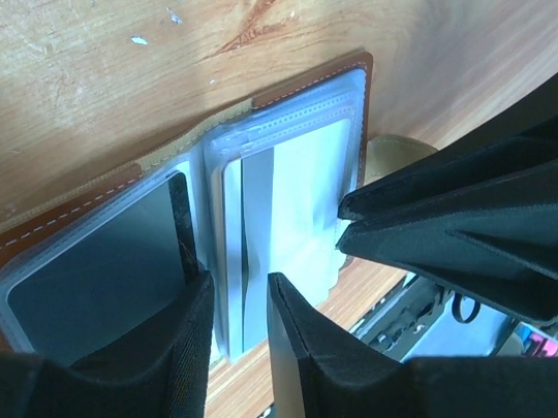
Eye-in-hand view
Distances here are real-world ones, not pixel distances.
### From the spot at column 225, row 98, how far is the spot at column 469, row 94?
17.6 centimetres.

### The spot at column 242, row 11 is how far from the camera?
12.1 centimetres.

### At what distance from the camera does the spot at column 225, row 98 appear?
12.9 centimetres.

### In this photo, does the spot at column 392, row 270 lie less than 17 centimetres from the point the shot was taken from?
No.

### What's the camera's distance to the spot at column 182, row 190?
12.6 centimetres.

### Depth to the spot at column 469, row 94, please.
25.6 centimetres.

